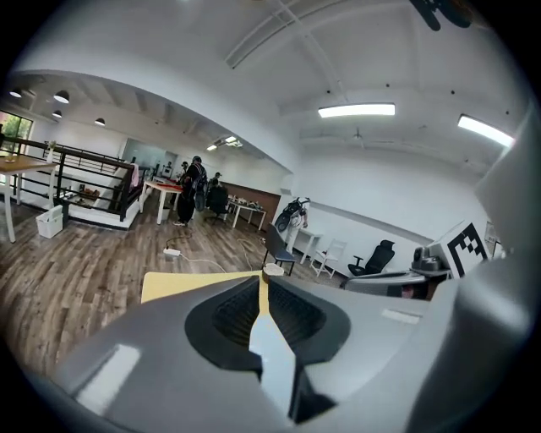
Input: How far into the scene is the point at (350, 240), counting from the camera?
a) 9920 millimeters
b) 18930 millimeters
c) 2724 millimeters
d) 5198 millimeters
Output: c)
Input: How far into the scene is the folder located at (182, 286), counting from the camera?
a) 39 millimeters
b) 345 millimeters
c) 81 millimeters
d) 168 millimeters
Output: b)
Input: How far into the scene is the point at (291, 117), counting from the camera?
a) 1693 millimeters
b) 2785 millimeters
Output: b)
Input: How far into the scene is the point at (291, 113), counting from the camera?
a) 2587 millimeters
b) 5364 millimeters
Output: a)
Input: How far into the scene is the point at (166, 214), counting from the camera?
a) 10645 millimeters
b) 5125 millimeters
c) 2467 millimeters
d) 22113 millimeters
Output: c)
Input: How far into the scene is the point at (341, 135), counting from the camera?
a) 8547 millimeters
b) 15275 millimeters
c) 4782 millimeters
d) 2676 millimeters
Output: d)
